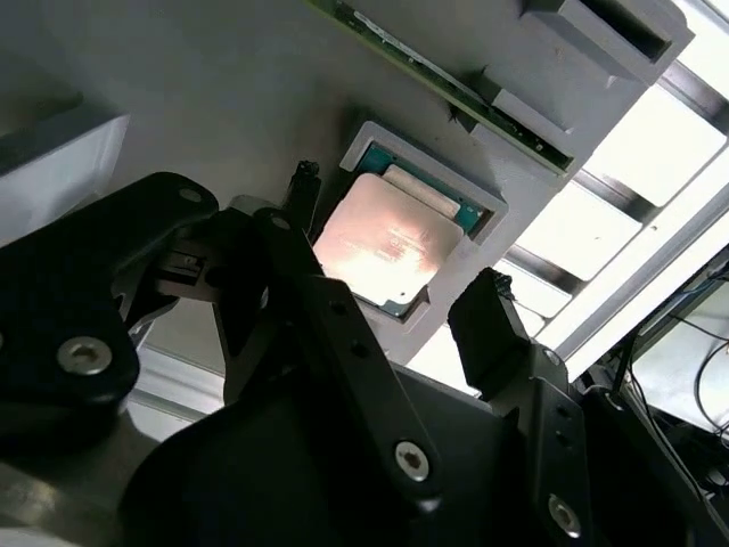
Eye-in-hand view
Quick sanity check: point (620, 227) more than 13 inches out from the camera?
No
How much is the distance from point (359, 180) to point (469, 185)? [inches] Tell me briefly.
Close to 1.4 inches.
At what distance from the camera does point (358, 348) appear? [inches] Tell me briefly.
Close to 3.2 inches.
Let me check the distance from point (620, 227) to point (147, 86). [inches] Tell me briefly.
Around 7.1 inches.
